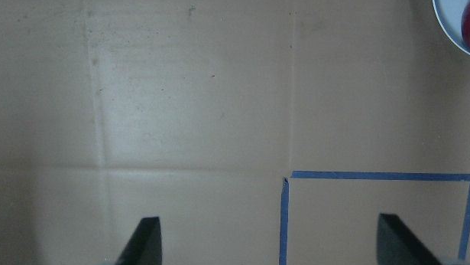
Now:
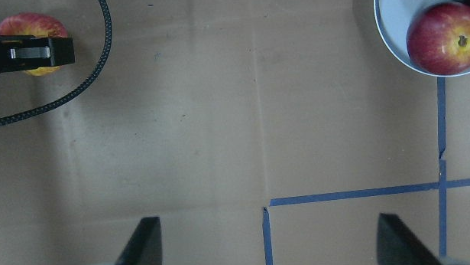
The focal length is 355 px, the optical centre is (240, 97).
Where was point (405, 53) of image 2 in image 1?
[458, 34]
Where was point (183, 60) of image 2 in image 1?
[219, 17]
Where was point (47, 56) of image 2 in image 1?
moved
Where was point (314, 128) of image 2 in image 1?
[347, 103]
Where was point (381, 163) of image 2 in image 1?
[413, 147]
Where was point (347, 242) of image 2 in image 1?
[365, 223]
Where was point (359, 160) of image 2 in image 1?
[390, 142]
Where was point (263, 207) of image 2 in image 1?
[284, 178]
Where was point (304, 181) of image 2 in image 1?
[330, 157]
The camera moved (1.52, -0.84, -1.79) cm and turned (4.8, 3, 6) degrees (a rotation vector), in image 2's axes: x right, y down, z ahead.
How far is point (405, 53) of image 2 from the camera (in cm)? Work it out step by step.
Same point in image 1: (458, 34)
Lens distortion: small
Without the rotation = (458, 34) rotated by (-4.8, -3, -6) degrees = (425, 45)
Shift in x = 425 - 405 = 20 px
Pixels from centre = 425 - 240 = 185 px
Depth = (focal length * move right - pixels from centre * move ahead) / shift = (355 * 1.52 - 185 * (-1.79)) / 20 = (539.6 - (-331.15)) / 20 = 870.75 / 20 = 43.5 cm
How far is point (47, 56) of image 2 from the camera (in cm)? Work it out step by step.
Same point in image 1: it moved, so can't triangulate
Depth by eye ~ 33.6 cm
